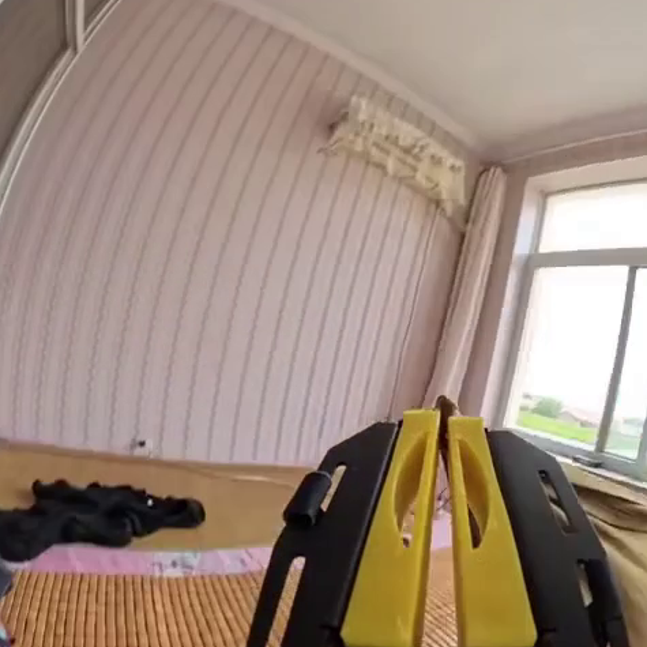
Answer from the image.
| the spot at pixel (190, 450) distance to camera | 186 cm. |
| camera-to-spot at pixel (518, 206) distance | 241 cm. |
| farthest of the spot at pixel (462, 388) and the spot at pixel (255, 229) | The spot at pixel (462, 388). |
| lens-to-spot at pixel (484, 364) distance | 235 cm. |
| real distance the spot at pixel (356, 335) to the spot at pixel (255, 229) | 82 cm. |
